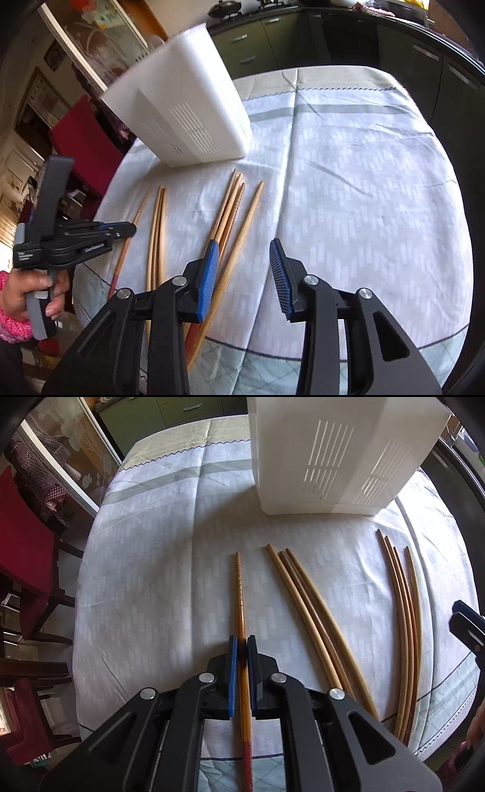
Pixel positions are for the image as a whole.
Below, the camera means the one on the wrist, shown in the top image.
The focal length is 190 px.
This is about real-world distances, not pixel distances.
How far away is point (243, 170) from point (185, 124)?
0.084 metres

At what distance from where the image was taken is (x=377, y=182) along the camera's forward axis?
0.145 metres

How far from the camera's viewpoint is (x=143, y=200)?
26.5 cm

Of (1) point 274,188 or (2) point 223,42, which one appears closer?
(1) point 274,188

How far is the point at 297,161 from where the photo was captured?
19.2 cm

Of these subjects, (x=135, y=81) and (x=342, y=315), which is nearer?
(x=342, y=315)

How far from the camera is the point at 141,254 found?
0.213m

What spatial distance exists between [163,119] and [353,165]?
209 millimetres

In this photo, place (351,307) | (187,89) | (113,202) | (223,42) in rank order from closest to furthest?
(351,307)
(187,89)
(113,202)
(223,42)

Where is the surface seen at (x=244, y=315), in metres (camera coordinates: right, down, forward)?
(0.003, 0.096, 0.136)

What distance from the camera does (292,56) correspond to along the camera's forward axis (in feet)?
4.085

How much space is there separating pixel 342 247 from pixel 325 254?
0.61 inches

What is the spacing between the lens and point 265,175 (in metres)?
0.199

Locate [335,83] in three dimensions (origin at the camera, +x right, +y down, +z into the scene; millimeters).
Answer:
(160, -198, 241)

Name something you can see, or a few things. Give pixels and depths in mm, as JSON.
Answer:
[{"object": "holder", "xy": [185, 121], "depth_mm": 180}]

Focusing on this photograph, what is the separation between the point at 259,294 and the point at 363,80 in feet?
1.178

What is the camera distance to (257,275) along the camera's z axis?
0.492 ft

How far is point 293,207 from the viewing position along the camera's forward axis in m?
0.169
